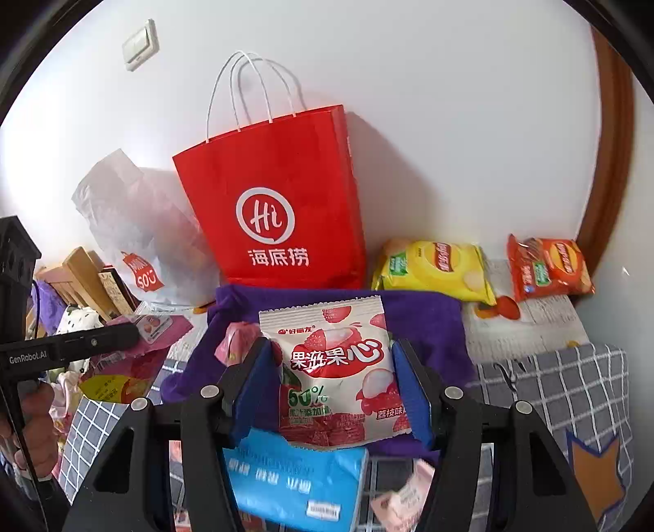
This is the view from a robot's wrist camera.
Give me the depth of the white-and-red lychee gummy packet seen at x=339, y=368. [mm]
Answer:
approx. 106 mm
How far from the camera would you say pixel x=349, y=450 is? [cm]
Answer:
approx. 17.4 cm
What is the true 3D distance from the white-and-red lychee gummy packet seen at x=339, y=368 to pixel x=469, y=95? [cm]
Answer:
approx. 37.0 cm
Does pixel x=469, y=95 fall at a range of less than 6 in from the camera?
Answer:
nope
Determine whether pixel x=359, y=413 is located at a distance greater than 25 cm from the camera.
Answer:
nope
